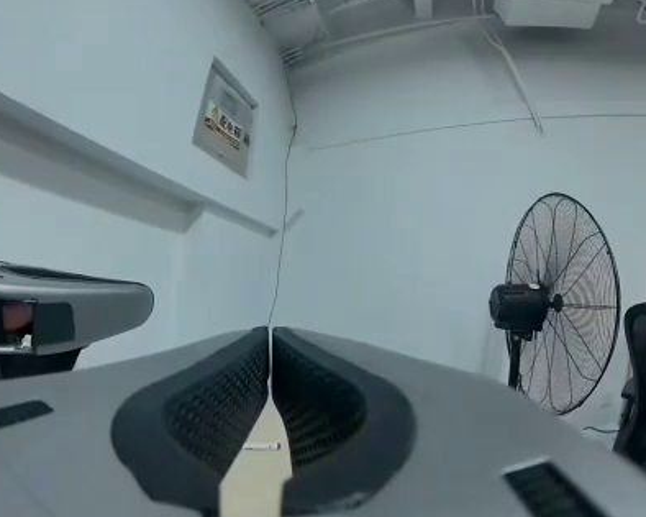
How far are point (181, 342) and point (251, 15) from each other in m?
2.242

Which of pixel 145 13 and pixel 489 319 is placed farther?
pixel 489 319

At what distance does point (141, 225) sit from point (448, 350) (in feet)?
5.670

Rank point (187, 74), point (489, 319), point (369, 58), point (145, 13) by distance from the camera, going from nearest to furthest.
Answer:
point (145, 13), point (187, 74), point (489, 319), point (369, 58)

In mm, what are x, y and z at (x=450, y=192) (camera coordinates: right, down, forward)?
(833, -390, 1523)

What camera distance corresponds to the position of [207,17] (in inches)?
33.02

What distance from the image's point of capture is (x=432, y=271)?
4.975ft

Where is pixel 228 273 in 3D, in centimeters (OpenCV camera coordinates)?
(-50.2, 9.2, 128.2)

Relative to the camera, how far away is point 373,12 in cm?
156.3

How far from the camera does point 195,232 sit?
41.92 inches

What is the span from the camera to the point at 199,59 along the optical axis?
84.4cm

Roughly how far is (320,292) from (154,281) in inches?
40.98

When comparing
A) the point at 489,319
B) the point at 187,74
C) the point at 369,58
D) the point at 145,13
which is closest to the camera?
the point at 145,13

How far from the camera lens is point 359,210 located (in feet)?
5.495

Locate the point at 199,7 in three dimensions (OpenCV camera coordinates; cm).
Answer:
(-60.2, -130.4, 76.4)

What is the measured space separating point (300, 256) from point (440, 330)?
1001 millimetres

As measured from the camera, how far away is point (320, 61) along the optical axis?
6.043 feet

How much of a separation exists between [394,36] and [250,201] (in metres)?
1.989

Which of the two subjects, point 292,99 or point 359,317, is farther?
point 292,99

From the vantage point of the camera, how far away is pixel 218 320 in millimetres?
1223

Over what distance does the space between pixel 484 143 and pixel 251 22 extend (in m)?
1.905

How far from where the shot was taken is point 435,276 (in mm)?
1508

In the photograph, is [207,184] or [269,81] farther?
[269,81]
